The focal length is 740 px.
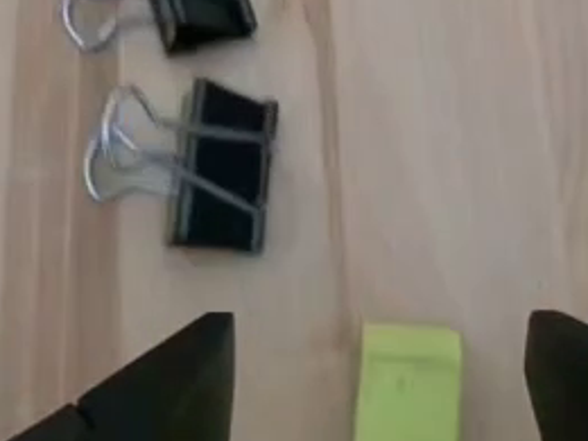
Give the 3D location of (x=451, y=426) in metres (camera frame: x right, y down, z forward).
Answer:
(0.032, 0.042, 0.148)

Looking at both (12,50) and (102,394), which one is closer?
(102,394)

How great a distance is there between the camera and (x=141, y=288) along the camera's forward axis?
155 mm

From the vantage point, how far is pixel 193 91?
0.497 ft

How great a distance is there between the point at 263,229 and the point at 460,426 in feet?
0.187

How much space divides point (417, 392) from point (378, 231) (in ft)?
0.112

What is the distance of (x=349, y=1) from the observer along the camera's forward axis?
0.544 ft

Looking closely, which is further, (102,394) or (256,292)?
(256,292)

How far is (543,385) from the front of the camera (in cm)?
9.6

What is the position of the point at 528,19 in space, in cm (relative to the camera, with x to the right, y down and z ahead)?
(5.3, -4.6, 16.4)

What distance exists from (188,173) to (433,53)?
6.1cm

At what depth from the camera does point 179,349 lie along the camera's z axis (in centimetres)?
9.0

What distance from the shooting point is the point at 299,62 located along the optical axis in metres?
0.163

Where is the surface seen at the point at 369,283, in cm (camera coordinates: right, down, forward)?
(1.6, 1.3, 15.4)

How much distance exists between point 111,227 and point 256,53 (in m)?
0.050

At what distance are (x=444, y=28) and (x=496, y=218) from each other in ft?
0.146

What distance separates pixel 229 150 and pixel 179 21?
0.030m

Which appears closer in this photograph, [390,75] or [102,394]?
[102,394]

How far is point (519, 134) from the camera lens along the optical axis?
0.159m

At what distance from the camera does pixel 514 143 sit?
15.9 cm

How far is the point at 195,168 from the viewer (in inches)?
5.92
